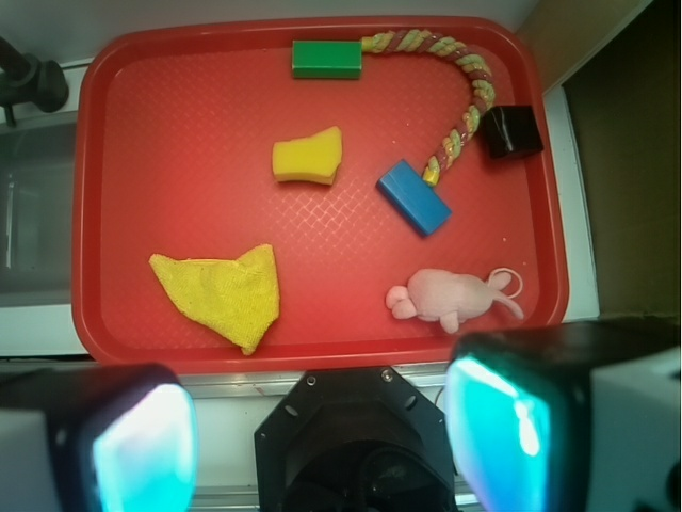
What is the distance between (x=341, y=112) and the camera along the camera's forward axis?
1.015 ft

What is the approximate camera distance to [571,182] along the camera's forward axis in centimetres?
31.1

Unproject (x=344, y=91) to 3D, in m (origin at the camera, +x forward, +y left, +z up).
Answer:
(0.311, -0.019, 0.152)

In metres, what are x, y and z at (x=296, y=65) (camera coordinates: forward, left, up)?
(0.302, 0.024, 0.171)

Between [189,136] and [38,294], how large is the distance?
0.198 metres

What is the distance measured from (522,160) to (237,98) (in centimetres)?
26.4

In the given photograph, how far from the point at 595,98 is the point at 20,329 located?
555 mm

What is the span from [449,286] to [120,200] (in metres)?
0.285

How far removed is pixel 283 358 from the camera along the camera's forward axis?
0.274 meters

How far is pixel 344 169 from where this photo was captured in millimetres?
305

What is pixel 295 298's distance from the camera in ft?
0.967

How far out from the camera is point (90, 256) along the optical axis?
0.939 ft

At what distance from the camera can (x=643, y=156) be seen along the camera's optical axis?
24.9 centimetres

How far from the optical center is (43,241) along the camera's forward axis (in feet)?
0.997

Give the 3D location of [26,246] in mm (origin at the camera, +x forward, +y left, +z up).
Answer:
(303, 274, 13)

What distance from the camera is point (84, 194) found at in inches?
11.25

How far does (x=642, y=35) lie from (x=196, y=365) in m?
0.427
